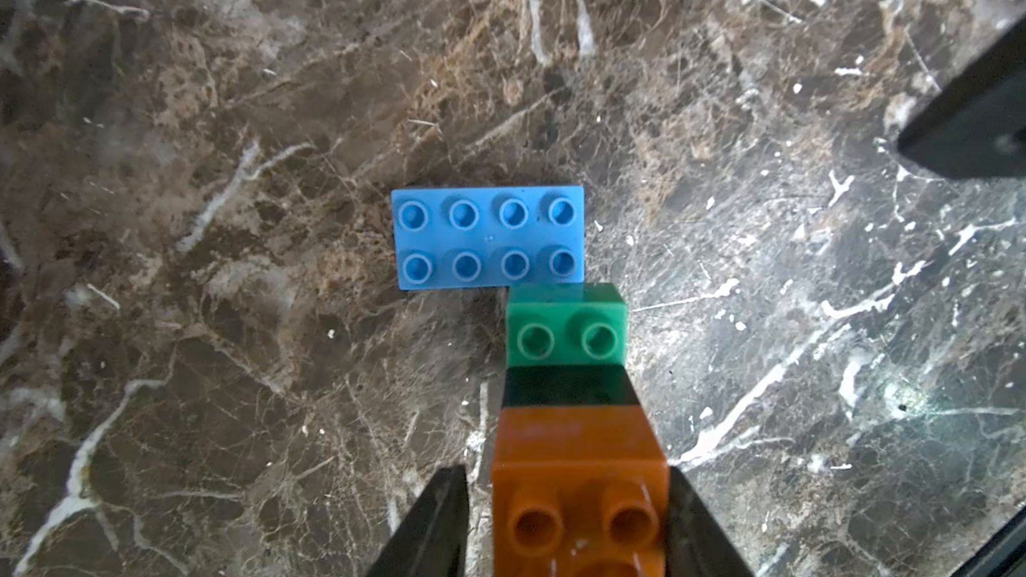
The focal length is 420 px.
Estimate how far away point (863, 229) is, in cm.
17.6
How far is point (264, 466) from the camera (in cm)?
17.1
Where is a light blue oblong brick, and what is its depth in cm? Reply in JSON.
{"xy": [486, 238], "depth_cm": 14.3}
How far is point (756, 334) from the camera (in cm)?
18.0
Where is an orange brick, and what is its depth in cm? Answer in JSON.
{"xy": [580, 462], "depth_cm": 7.4}
